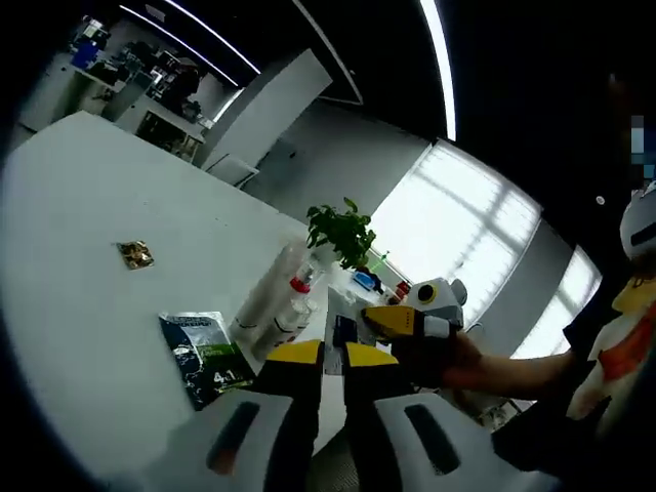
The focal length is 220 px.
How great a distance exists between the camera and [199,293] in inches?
12.77

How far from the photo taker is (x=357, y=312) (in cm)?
16.2

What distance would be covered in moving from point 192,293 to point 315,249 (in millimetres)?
794

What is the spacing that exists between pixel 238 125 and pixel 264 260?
2.499 metres

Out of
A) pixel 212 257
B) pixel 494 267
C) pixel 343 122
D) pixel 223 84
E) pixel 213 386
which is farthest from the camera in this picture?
pixel 223 84

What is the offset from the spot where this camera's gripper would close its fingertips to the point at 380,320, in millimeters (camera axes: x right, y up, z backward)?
(41, -10, -40)

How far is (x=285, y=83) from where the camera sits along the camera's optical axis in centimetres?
226.3

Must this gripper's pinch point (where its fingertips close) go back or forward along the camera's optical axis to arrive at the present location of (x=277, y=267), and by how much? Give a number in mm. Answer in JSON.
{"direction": "forward", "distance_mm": 152}

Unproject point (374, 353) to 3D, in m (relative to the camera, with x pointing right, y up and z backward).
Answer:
(0.020, -0.051, -0.093)

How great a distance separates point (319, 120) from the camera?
3427 mm

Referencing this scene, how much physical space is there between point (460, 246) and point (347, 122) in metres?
2.586

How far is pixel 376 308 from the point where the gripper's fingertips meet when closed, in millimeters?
59

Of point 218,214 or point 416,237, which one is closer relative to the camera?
point 218,214

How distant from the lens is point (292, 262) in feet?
0.959

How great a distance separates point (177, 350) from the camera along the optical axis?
0.199m

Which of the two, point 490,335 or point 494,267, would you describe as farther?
point 494,267

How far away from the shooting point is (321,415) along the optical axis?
0.874 ft

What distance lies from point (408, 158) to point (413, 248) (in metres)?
1.234

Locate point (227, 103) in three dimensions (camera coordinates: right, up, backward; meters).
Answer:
(-2.981, 4.012, -4.591)

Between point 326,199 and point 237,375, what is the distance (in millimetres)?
2859

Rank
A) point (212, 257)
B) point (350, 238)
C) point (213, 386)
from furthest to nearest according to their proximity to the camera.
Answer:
point (350, 238) → point (212, 257) → point (213, 386)

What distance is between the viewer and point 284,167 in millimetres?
3417

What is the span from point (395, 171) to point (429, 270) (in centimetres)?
134.6

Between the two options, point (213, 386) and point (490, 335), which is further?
point (490, 335)

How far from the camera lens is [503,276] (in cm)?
186.0

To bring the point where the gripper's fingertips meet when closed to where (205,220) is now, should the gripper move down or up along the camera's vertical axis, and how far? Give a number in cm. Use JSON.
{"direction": "up", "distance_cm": 12.3}

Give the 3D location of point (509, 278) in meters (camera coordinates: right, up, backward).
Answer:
(1.975, -0.367, -1.792)
